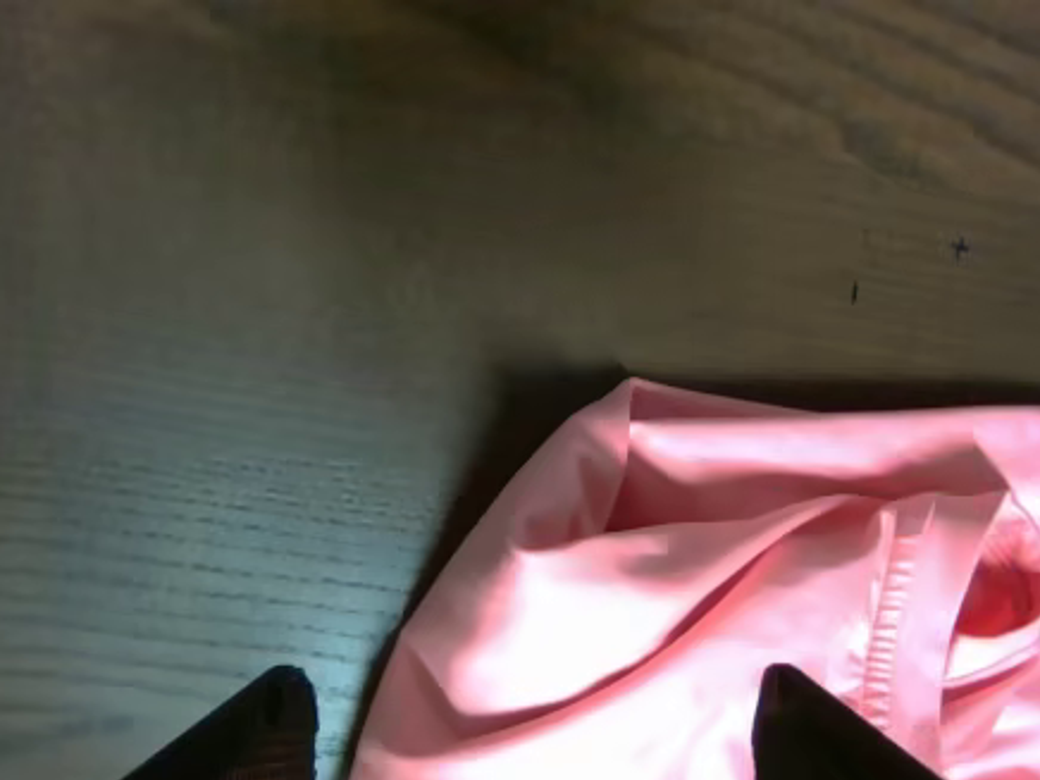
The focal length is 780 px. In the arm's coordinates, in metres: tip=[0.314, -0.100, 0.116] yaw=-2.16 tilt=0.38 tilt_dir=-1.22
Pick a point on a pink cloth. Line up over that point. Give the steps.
Pink cloth: at (1000, 564)
Where the gripper would land: (414, 483)
Offset right in the picture ≈ 0.169 m
Offset up in the picture ≈ -0.026 m
Picture right, in the arm's axes = (cos(yaw), sin(yaw)) = (cos(-2.16), sin(-2.16)) = (-0.556, -0.831)
Picture up, in the arm's axes = (-sin(yaw), cos(yaw)) = (0.831, -0.556)
Move = offset right × picture right + offset up × picture up = 0.169 × (-0.556, -0.831) + (-0.026) × (0.831, -0.556) = (-0.116, -0.126) m
Target = tip + move = (0.314, -0.100) + (-0.116, -0.126) = (0.198, -0.226) m
Distance to move = √((-0.116)² + (-0.126)²) = 0.171 m
Already lined up (within 0.02 m)? 0.171 ≥ 0.02, so no
